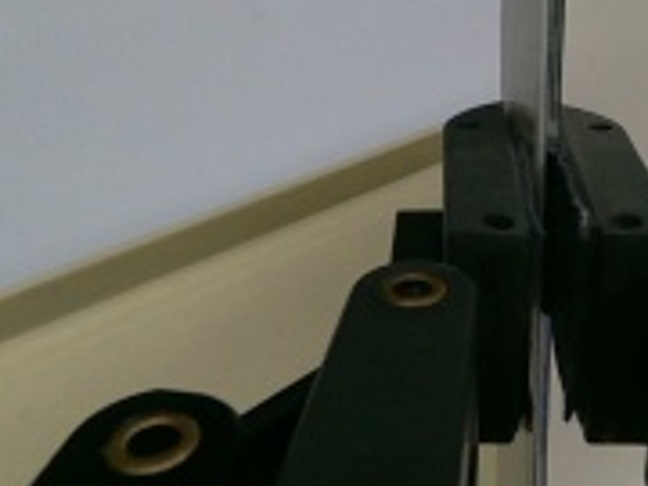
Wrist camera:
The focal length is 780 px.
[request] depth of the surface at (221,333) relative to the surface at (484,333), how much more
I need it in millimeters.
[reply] 138
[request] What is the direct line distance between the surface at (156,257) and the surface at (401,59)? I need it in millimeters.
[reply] 129
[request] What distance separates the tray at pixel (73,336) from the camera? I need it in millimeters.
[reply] 214
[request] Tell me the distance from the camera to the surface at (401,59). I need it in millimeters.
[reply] 299
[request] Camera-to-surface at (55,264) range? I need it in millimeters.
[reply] 230
